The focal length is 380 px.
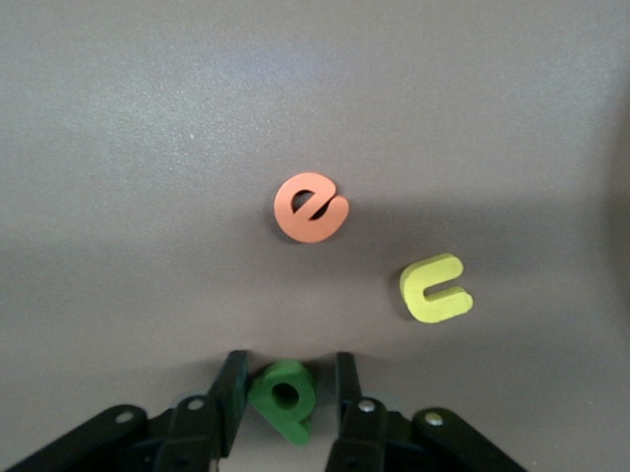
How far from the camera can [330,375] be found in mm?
157

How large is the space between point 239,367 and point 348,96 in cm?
11.0

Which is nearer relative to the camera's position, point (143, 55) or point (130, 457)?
point (130, 457)

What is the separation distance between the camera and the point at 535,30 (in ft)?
0.447

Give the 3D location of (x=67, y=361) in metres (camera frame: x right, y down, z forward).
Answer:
(-0.104, 0.052, 0.157)

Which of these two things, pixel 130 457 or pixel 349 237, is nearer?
pixel 130 457

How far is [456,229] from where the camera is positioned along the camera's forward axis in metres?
0.147

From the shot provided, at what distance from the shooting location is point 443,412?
10.9cm

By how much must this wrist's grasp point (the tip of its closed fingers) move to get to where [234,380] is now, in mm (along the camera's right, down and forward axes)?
(-19, -8, -26)

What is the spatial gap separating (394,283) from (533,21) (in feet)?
0.356

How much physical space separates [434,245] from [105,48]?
144 mm

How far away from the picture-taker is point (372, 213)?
14.7cm

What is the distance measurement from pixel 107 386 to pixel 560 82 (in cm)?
21.6

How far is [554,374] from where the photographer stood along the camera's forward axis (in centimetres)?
15.5

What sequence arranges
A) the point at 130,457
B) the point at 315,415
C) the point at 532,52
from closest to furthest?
the point at 130,457
the point at 532,52
the point at 315,415

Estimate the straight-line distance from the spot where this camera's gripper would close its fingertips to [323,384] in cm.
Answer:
1.5

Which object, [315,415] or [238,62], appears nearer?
[238,62]

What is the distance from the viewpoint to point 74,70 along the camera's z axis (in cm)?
14.0

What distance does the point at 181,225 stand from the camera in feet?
0.487

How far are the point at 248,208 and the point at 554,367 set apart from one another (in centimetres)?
14.0

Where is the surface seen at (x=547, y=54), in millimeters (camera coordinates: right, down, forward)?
(84, -67, 138)

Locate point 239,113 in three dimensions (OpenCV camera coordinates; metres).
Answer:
(-0.029, -0.046, 0.142)

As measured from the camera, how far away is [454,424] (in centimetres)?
10.6

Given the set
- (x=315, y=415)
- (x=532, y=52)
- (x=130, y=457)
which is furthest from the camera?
(x=315, y=415)

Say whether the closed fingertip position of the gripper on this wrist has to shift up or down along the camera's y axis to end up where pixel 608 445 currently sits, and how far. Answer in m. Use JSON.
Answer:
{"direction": "down", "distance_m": 0.028}

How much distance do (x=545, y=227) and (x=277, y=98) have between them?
4.50 inches

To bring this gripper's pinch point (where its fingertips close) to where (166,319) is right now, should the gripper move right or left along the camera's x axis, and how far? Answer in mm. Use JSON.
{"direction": "left", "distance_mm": 50}
